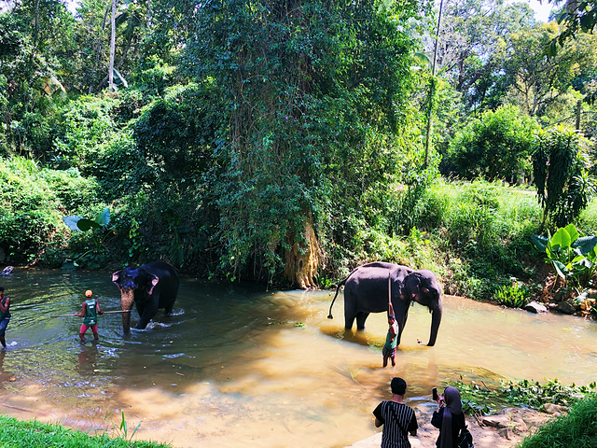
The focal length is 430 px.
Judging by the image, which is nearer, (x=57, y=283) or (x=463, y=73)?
(x=57, y=283)

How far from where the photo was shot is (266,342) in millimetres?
8805

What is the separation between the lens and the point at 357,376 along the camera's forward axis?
23.6 ft

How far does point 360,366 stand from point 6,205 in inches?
536

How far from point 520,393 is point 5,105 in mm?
23456

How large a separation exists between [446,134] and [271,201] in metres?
19.2

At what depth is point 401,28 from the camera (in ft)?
48.5

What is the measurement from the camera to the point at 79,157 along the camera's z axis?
61.4ft

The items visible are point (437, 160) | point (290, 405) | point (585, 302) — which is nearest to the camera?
point (290, 405)

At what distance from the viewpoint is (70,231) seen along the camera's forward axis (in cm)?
1568

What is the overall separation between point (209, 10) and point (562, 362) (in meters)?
11.1

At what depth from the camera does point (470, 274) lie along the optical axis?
13969 millimetres

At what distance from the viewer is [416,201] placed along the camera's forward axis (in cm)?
1566

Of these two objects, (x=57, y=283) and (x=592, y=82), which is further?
(x=592, y=82)

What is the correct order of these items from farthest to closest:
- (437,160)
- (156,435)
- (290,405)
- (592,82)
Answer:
(592,82)
(437,160)
(290,405)
(156,435)

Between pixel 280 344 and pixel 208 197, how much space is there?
7.42 m

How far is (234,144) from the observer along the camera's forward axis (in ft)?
36.7

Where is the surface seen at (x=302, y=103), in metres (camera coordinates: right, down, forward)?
(0.11, -3.21, 11.55)

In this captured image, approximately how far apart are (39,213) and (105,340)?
8733 mm

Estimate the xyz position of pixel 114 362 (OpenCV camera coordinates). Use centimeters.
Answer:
(-311, 234, 733)

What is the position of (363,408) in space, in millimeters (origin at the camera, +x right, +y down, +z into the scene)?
(904, 2569, 6055)

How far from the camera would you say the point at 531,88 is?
101 ft

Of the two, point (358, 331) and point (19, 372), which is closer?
point (19, 372)
